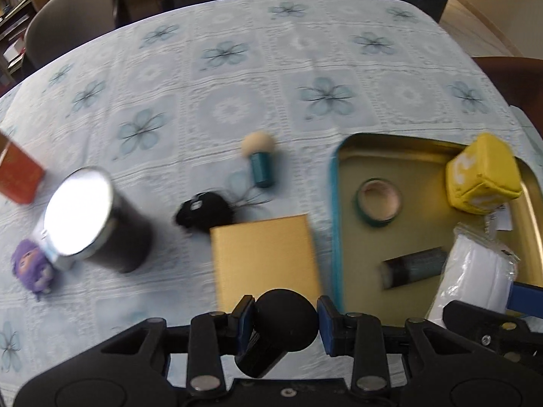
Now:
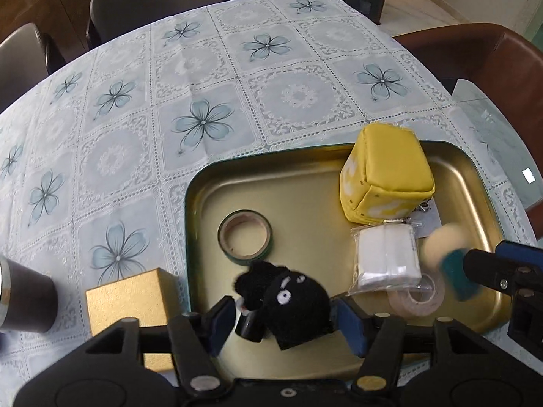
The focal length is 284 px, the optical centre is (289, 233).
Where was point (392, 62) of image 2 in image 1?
[475, 83]
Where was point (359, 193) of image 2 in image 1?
[471, 184]
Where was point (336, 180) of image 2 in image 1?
[442, 171]
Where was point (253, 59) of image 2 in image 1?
[365, 53]
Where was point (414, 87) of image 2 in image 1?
[492, 108]
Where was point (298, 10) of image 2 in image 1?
[395, 17]
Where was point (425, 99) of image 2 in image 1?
[500, 121]
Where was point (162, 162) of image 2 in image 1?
[290, 122]
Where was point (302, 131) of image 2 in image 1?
[414, 125]
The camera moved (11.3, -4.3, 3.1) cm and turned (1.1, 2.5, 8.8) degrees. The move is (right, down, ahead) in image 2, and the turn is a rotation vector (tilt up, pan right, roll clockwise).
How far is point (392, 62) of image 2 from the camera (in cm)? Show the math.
In image 1: (475, 83)
Lens distortion: too large to triangulate
Estimated depth ≈ 36.4 cm
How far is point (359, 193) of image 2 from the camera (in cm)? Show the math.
In image 1: (471, 184)
Lens distortion: too large to triangulate
Estimated depth ≈ 22.8 cm
